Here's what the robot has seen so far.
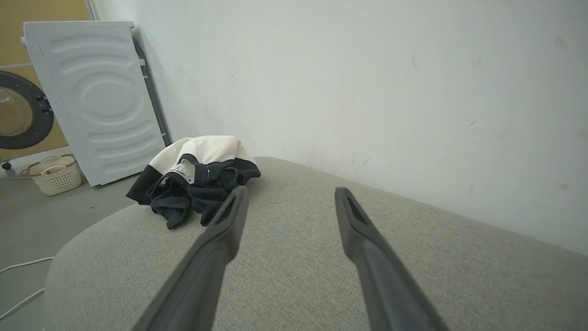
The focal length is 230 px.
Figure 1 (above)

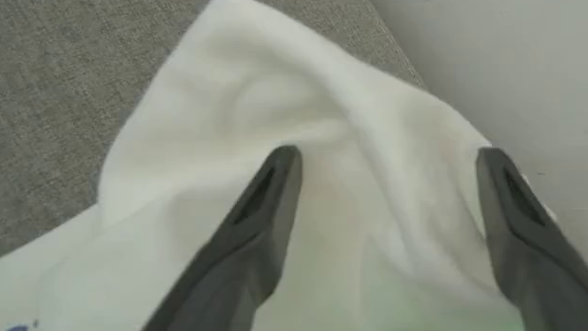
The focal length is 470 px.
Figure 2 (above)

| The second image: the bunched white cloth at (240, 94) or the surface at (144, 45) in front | the bunched white cloth at (240, 94) |
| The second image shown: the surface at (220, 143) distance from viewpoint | 0.128m |
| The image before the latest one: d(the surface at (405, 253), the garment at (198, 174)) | 0.321m |
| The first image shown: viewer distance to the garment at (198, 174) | 0.372m |
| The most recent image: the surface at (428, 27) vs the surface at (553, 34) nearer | the surface at (553, 34) |
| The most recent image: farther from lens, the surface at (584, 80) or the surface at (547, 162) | the surface at (547, 162) |
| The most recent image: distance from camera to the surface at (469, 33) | 0.271m |
